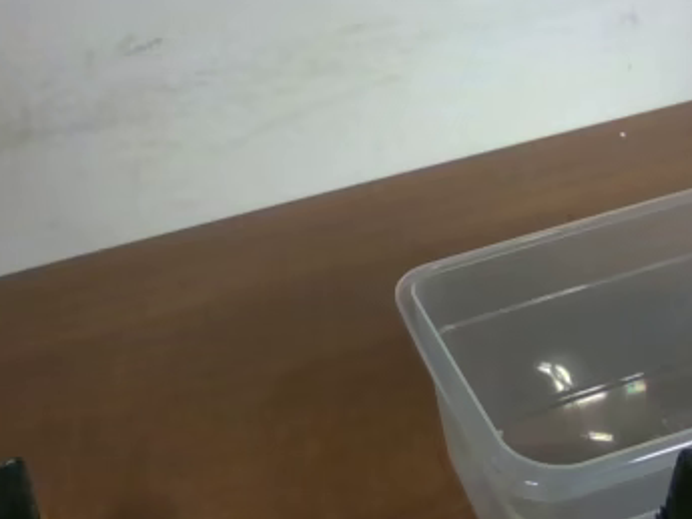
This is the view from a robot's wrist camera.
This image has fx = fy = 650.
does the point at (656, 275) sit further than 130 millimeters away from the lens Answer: yes
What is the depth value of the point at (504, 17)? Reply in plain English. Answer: Around 586 millimeters.
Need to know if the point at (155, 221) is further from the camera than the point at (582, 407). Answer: yes
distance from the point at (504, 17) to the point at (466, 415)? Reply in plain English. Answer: Just about 475 millimeters.
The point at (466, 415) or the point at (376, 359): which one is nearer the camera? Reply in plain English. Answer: It looks like the point at (466, 415) is nearer.
